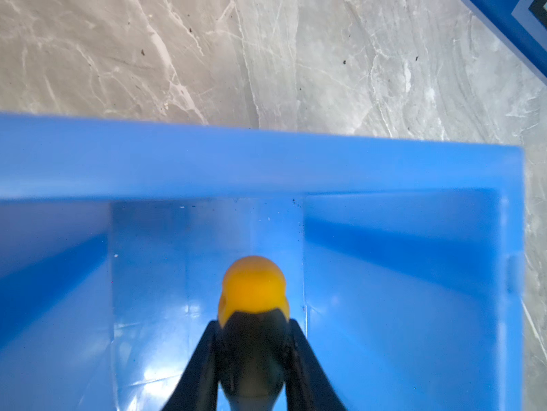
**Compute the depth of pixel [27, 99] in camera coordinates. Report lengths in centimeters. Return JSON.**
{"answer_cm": 11.1}

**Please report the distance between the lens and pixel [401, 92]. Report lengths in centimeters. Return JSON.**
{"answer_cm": 21.3}

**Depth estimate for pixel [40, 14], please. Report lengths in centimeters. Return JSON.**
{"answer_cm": 11.2}

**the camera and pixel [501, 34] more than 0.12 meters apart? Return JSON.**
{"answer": true}

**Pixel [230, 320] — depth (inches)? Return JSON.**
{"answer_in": 2.9}

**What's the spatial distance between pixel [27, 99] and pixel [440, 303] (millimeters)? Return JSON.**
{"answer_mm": 211}

